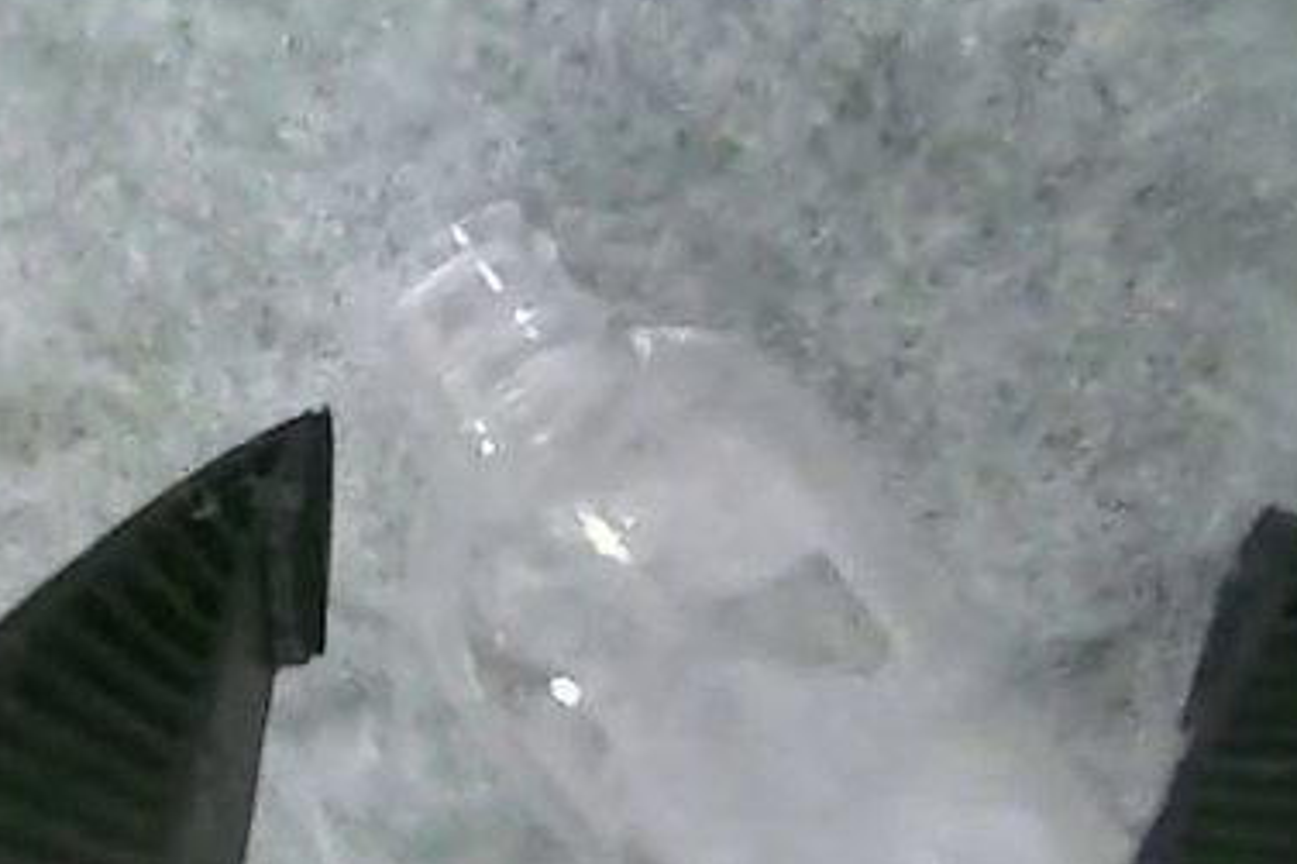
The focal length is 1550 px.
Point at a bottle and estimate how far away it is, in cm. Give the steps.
Pixel: (689, 628)
Edges: (530, 792), (897, 513)
Apparent span = sqrt((897 - 530)^2 + (792 - 513)^2) = 461 px
Actual span: about 5.0 cm
Depth = focal length * actual span / apparent span = 1550 * 5.0 / 461 = 16.8 cm
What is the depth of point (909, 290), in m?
0.15
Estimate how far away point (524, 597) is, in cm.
16.2
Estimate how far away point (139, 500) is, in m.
0.16
